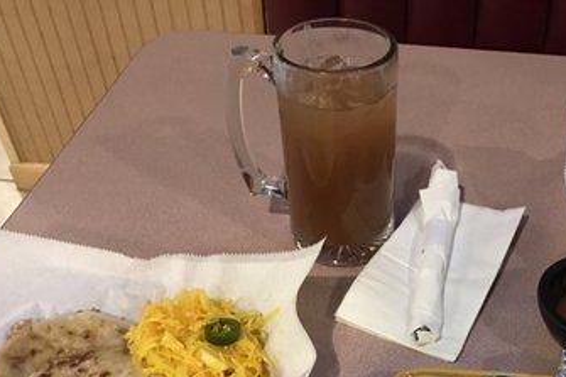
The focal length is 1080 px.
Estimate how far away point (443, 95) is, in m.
0.871
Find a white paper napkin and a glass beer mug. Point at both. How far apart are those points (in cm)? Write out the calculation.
White paper napkin: at (460, 284), depth ≈ 70.3 cm
Glass beer mug: at (328, 132), depth ≈ 65.6 cm
Gap in the image plane ≈ 12.2 cm
Depth gap = 70.3 − 65.6 = 4.7 cm
Distance = √(gap in the image plane² + depth gap²) = √(12.2² + 4.7²) = 13.1 cm
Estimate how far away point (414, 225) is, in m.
0.736
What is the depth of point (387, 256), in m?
0.714
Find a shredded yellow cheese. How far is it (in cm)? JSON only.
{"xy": [203, 360], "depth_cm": 59.1}
